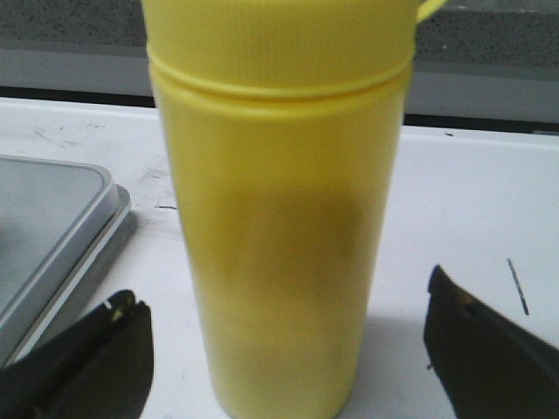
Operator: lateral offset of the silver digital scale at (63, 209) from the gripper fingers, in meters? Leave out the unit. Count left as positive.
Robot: 0.115
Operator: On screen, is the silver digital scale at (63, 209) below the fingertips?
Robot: no
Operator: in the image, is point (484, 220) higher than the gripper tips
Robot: yes
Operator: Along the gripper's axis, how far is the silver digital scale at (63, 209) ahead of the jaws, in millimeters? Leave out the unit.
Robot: 110
